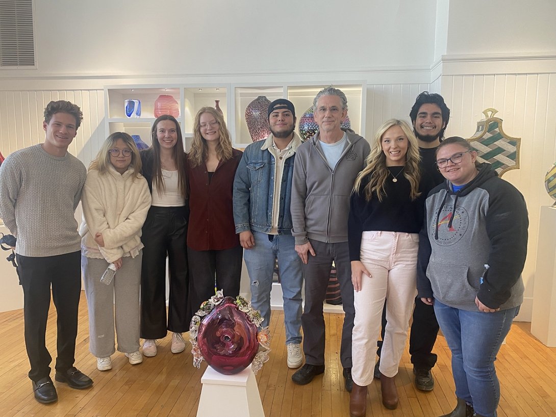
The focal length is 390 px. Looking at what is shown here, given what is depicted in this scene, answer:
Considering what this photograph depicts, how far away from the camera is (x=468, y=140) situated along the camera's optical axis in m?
3.01

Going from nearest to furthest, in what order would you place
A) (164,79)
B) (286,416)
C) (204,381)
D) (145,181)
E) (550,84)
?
1. (204,381)
2. (286,416)
3. (145,181)
4. (550,84)
5. (164,79)

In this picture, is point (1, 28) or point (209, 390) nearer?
point (209, 390)

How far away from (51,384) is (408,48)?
372 cm

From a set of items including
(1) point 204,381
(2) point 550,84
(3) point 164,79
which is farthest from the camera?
(3) point 164,79

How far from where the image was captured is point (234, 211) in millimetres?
2328

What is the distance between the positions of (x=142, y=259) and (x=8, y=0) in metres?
3.38

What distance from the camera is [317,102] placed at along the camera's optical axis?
2.09 m

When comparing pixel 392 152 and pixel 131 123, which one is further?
pixel 131 123

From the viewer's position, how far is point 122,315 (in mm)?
2391

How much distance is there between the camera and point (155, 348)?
8.51ft

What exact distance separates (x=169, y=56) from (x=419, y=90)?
95.0 inches

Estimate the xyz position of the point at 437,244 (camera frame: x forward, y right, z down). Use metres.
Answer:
(1.66, 0.68, 0.16)

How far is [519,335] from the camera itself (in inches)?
118

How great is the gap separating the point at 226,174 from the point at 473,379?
1651 millimetres

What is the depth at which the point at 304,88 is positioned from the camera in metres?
3.54

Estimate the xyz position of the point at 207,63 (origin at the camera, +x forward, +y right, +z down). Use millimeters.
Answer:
(3781, -690, -1412)

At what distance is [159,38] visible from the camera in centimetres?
380

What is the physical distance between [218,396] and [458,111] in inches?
114

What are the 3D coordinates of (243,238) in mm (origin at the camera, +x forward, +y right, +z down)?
(2316, -206, 182)

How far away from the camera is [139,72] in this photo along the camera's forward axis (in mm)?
3844

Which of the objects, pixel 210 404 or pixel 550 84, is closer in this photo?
pixel 210 404

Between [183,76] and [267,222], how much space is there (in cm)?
222
